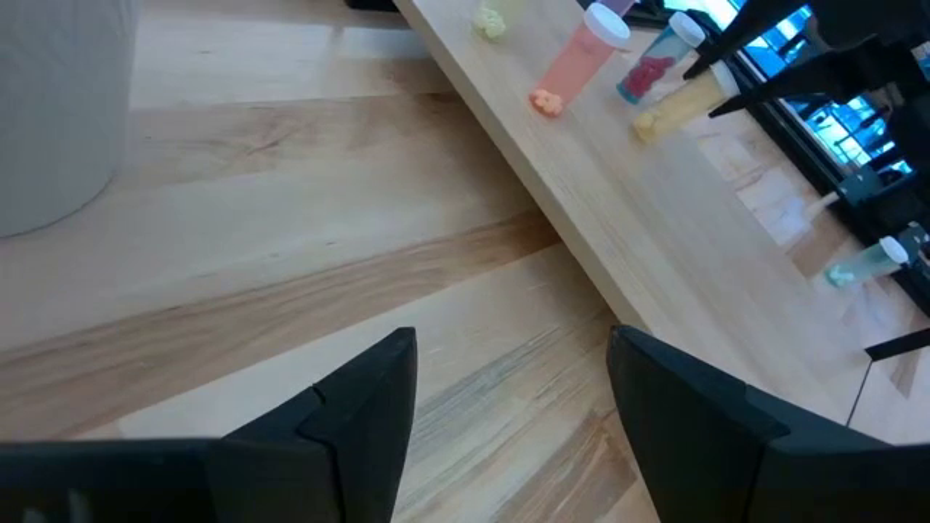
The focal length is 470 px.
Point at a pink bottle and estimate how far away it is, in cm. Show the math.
Pixel: (602, 34)
Edge pixels: (561, 51), (594, 73)
Apparent size = √((594 − 561)² + (73 − 51)²) = 40 px
Actual size ≈ 2.3 cm
Distance from the camera = focal length × actual size / apparent size = 470 × 2.3 / 40 = 27.0 cm
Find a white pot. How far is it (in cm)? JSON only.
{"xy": [66, 37], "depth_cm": 12.8}
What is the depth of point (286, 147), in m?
0.242
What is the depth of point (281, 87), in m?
0.260
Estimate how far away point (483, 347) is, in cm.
23.7
